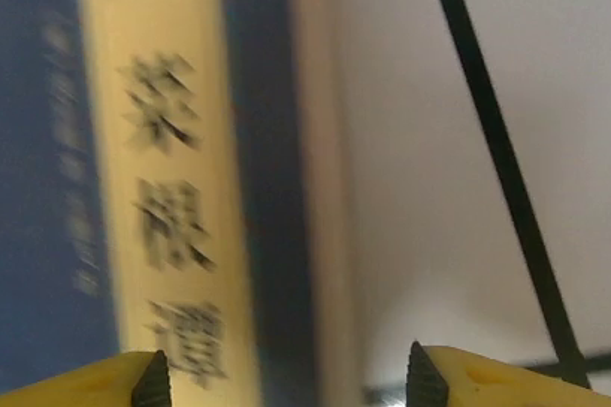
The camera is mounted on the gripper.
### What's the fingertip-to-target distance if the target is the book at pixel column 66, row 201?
My estimate: 0.058 m.

